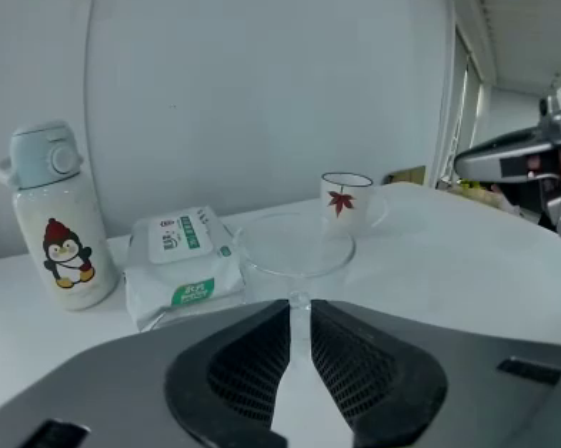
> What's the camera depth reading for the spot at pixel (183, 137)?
That's 16.0 inches.
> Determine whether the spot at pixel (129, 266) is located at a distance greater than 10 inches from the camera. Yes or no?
no
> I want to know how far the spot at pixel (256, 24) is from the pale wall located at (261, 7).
Roughly 1.9 inches in a straight line.
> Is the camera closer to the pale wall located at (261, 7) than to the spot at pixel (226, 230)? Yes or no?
no
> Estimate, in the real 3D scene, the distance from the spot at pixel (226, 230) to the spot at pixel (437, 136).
About 67.7 inches apart.
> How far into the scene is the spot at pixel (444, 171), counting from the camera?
Roughly 101.5 inches.
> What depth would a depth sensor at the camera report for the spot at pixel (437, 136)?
50.4 inches, roughly.
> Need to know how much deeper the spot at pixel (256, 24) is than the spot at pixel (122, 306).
6.6 inches.
